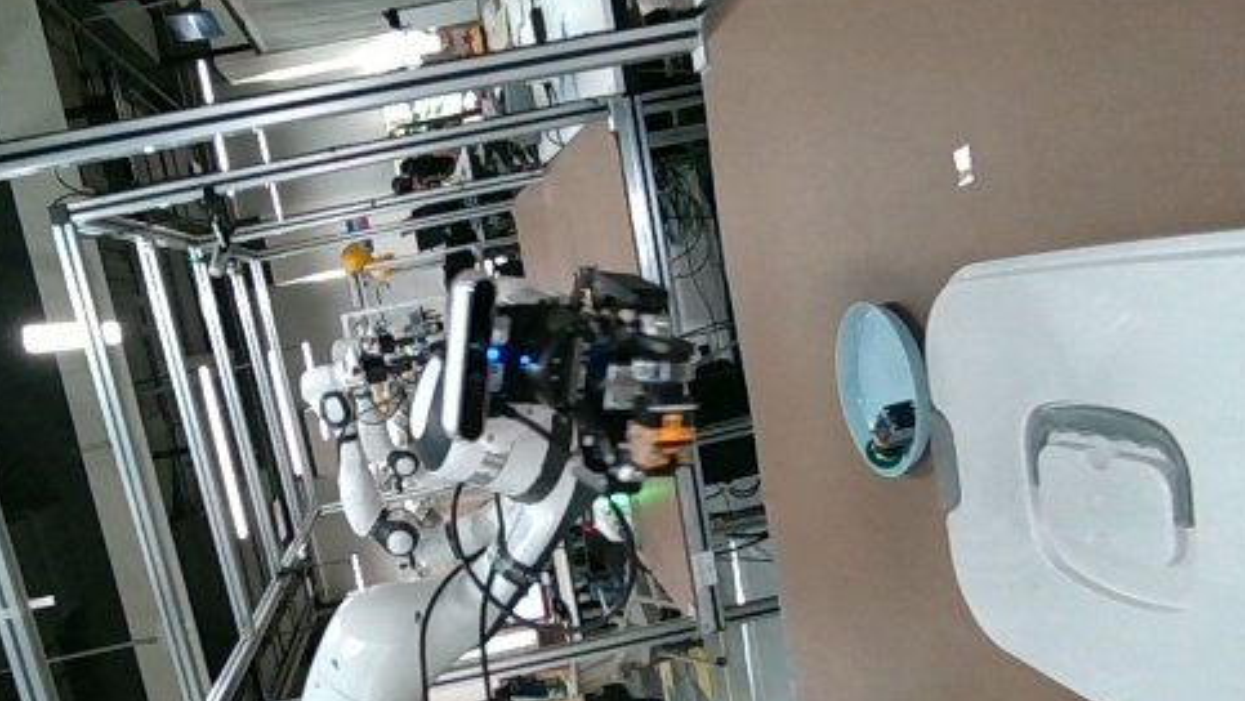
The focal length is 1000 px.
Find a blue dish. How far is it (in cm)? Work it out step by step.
Pixel: (882, 387)
Edges: (866, 303), (902, 475)
Span in the image = sqrt((902 - 866)^2 + (475 - 303)^2) = 176 px
Real span ≈ 18.4 cm
Distance = focal length * real span / span in the image = 1000 * 18.4 / 176 = 104.5 cm
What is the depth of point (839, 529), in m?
1.303
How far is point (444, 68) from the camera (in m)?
1.463
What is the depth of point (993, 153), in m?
0.787
